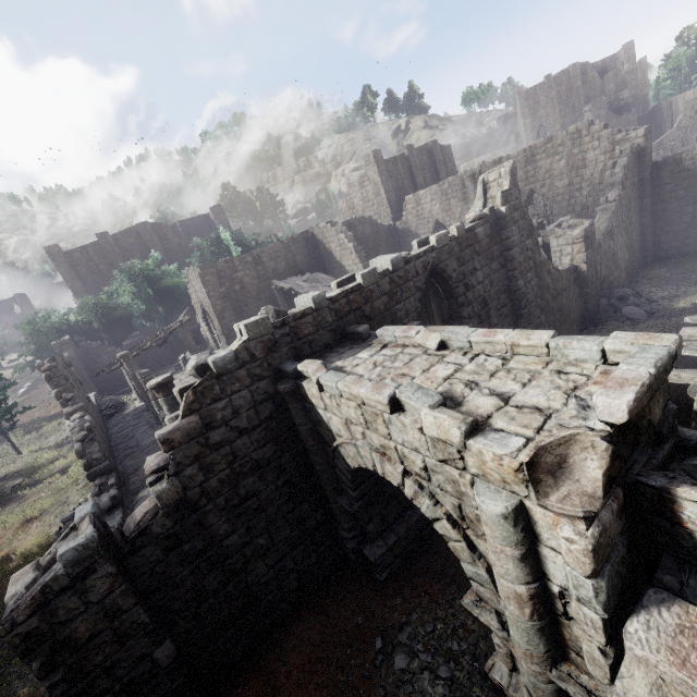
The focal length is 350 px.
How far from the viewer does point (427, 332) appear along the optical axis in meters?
5.89

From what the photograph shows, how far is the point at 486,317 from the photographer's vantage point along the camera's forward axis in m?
11.6

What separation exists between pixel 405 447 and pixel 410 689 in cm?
440

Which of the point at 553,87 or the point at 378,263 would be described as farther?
the point at 553,87

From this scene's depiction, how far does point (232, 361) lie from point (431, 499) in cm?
421

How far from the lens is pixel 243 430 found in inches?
264

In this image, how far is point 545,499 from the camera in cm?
304

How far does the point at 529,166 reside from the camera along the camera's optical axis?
78.4 feet

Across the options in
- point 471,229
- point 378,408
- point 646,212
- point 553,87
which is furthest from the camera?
point 553,87

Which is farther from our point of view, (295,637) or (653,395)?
(295,637)

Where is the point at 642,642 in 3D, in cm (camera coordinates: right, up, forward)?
(235, -235, 279)

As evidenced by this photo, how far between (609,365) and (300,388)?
480 centimetres

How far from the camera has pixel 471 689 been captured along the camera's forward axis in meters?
5.41

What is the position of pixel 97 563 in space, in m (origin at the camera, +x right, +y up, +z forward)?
(-3.69, -3.17, 5.13)

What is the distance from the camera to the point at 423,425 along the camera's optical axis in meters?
3.93

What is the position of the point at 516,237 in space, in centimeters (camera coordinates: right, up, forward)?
(571, 375, 1183)

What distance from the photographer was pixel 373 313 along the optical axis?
851 cm

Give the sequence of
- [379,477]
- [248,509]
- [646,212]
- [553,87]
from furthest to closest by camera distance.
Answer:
[553,87] > [646,212] > [379,477] > [248,509]

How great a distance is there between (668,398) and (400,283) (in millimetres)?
6108

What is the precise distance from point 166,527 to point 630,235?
82.8 ft

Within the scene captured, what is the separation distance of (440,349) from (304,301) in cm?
331

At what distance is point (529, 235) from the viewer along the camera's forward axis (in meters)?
12.9

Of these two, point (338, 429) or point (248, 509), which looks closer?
point (338, 429)
